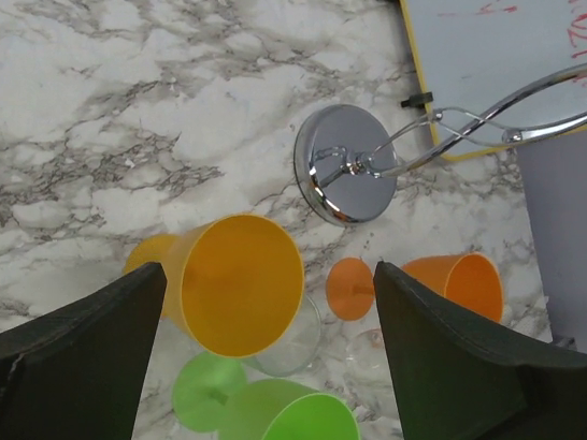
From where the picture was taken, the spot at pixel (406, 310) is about 4.4 in away.
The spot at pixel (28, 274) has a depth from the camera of 13.0 in.
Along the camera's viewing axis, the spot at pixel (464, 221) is 25.1 in out.
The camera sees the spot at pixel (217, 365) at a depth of 16.0 in.
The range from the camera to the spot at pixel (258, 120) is 18.0 in.
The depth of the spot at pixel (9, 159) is 12.9 in.
